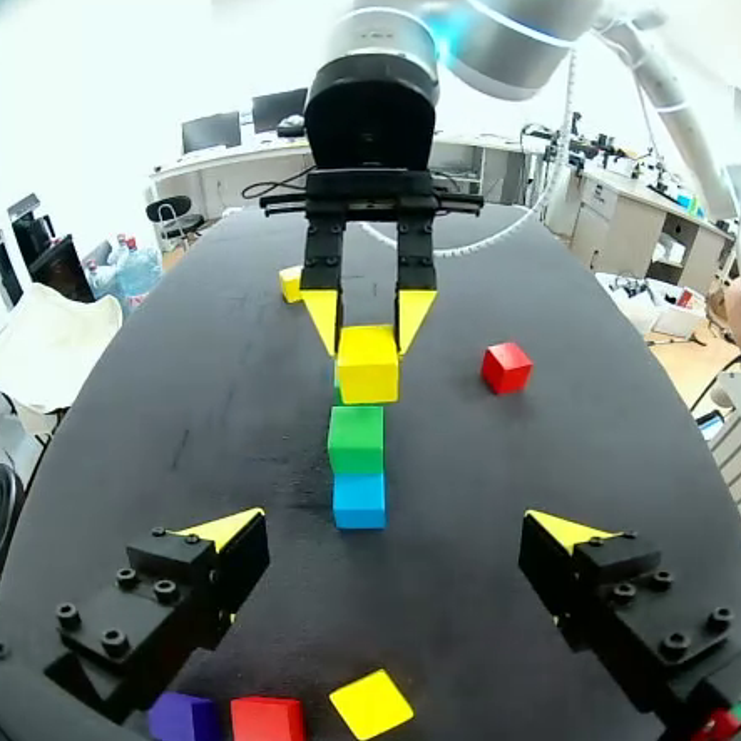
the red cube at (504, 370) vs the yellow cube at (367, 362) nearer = yellow cube
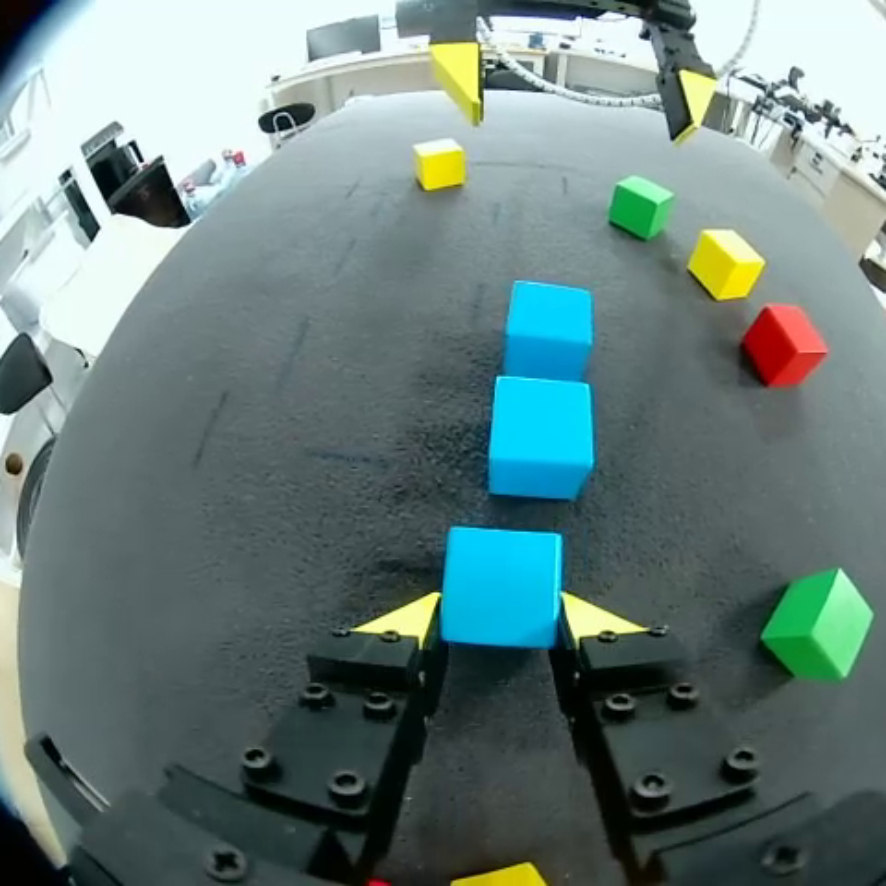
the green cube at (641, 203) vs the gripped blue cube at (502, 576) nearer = gripped blue cube
